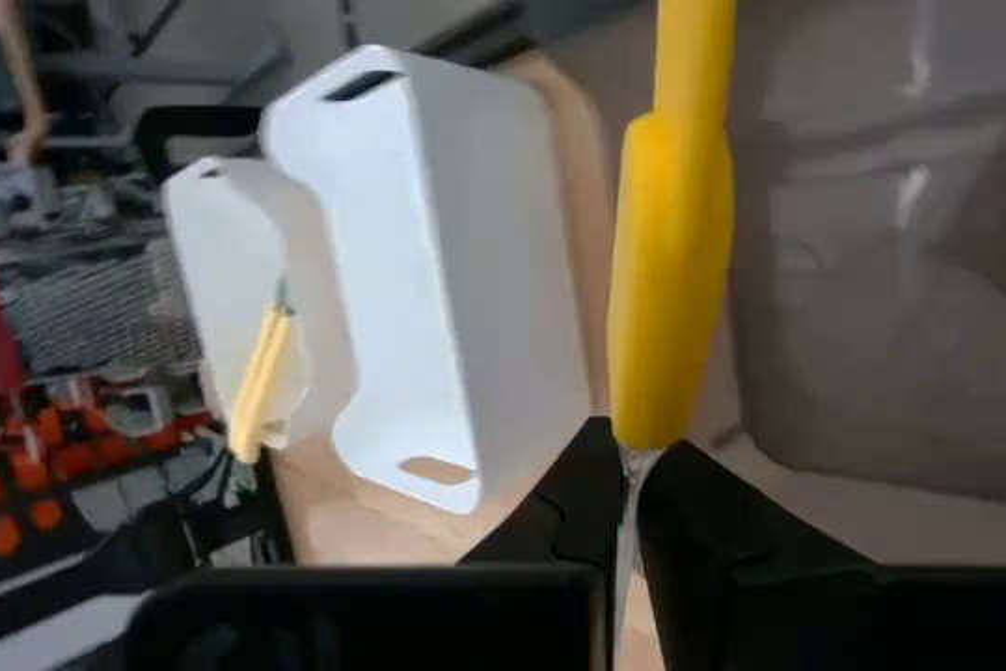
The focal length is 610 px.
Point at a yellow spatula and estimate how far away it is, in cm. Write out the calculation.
Location: (669, 280)
Endpoints: (616, 235), (731, 245)
Span in pixels = √((731 − 616)² + (245 − 235)²) = 115 px
Physical span ≈ 1.4 cm
Depth = focal length × physical span ÷ span in pixels = 610 × 1.4 ÷ 115 = 7.4 cm
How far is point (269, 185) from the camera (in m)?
0.38
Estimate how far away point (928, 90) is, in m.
0.18
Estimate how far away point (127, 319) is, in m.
0.51
